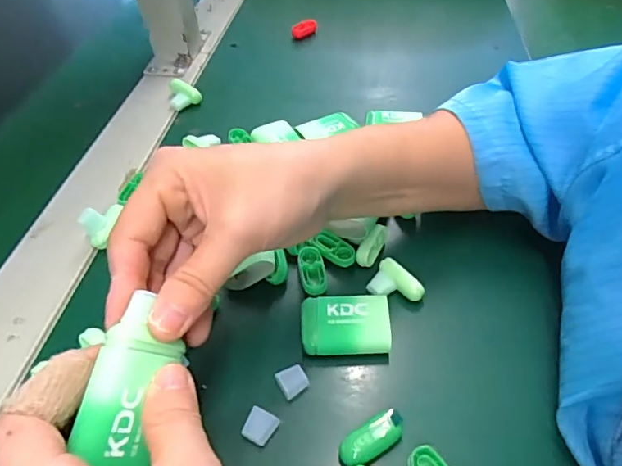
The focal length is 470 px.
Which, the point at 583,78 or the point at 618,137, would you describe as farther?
the point at 583,78

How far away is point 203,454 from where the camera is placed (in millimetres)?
171

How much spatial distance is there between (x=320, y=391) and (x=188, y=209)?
12.2cm

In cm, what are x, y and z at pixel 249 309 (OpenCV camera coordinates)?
(-3.5, 4.4, 30.0)

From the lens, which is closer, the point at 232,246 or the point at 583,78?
the point at 232,246

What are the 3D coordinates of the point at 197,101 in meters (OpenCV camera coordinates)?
(-0.100, -0.121, 0.435)

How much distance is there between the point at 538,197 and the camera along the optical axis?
0.923ft

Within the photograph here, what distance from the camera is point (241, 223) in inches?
8.17

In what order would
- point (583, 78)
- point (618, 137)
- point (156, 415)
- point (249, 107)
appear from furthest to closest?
point (249, 107)
point (583, 78)
point (618, 137)
point (156, 415)

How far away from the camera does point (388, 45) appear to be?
52.5cm

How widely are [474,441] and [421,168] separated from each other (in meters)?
0.15

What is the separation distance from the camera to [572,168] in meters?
0.26

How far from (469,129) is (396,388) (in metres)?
0.16

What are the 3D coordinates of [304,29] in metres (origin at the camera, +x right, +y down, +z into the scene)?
(-0.006, -0.230, 0.513)

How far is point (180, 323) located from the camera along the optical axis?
20.5cm

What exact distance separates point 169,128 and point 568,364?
1.154ft

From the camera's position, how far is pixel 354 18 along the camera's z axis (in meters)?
0.54

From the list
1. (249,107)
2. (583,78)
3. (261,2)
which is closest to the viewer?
(583,78)

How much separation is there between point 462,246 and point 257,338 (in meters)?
0.15

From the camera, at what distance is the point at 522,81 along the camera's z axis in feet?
0.96

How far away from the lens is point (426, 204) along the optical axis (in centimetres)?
28.7

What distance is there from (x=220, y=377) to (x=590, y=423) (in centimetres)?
19.2

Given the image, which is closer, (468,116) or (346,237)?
(468,116)
